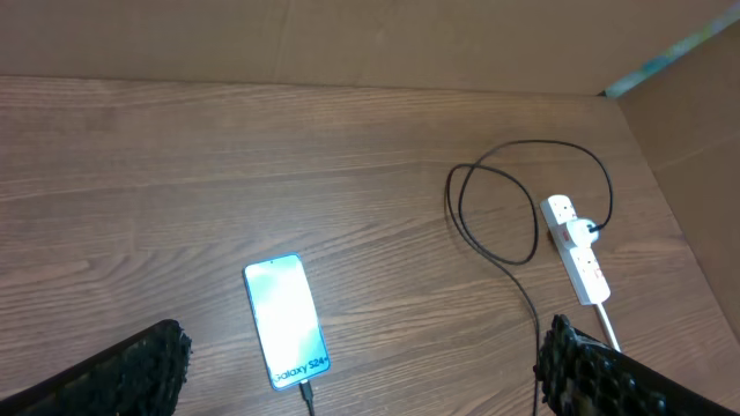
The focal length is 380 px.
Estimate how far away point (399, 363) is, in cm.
52.1
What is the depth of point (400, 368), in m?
0.518
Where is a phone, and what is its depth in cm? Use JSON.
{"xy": [283, 310], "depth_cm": 48.4}
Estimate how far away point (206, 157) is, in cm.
52.7
